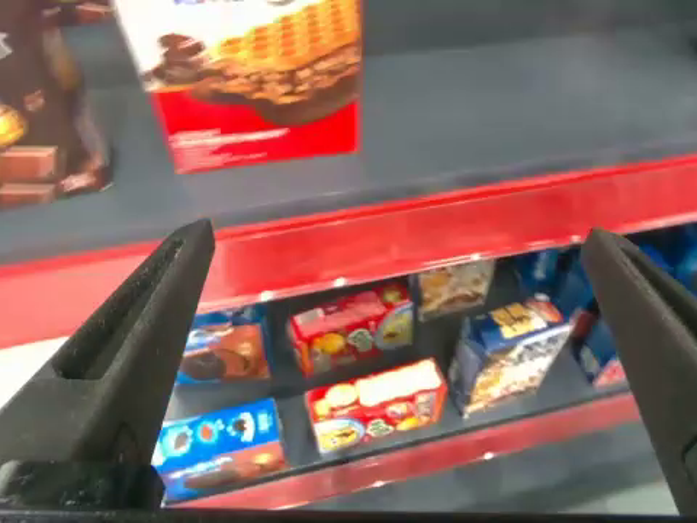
(1) What distance is the point at column 249, row 285 from the camera at? Round it. Reply in plain English.
Solution: Somewhere near 24 centimeters.
(2) What distance is the point at column 559, row 279 from the camera at? Round it. Reply in plain English.
Solution: Somewhere near 64 centimeters.
(3) What distance is the point at column 609, row 195 from the camera at? Round it. Reply in plain English.
Solution: Somewhere near 26 centimeters.
(4) What distance is the point at column 407, row 259 from the camera at? Round it. Reply in plain English.
Solution: Somewhere near 26 centimeters.
(5) What distance is the point at column 587, row 53 from the camera at? Round it. Reply in plain English.
Solution: Somewhere near 33 centimeters.
